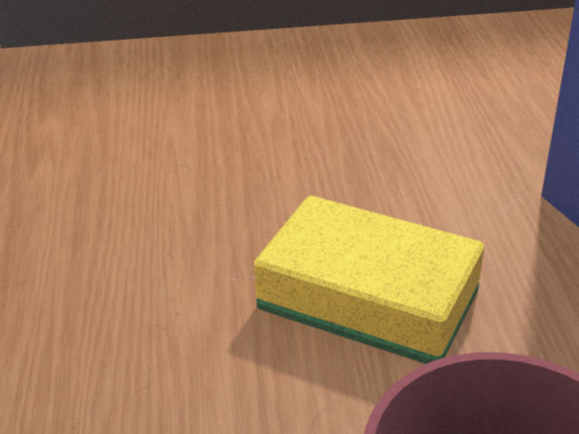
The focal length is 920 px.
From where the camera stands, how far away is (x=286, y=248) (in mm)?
437

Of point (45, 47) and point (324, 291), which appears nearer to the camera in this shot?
point (324, 291)

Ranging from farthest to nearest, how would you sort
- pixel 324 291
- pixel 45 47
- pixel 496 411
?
pixel 45 47 > pixel 324 291 > pixel 496 411

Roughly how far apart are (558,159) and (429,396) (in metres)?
0.257

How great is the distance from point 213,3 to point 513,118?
400 millimetres

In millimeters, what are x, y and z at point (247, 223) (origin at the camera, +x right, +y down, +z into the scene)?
(-23, 4, 504)

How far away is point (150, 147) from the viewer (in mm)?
568

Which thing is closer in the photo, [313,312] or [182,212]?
[313,312]

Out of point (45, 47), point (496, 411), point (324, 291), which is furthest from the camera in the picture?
point (45, 47)

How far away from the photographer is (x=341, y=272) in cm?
42.2

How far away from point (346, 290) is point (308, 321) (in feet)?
0.104

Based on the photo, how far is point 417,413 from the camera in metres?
0.276

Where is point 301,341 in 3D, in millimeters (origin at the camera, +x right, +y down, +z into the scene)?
(6, 58, 430)

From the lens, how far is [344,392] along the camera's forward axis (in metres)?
0.404

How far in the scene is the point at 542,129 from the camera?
575 millimetres

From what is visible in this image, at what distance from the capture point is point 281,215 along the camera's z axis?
50.9 cm

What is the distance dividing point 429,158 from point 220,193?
5.01 inches

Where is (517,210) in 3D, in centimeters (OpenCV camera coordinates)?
(12.5, -0.4, 50.9)

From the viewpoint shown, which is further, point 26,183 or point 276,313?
point 26,183

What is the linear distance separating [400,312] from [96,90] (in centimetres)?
31.4

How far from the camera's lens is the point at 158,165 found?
0.551 m

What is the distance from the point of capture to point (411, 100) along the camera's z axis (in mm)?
608
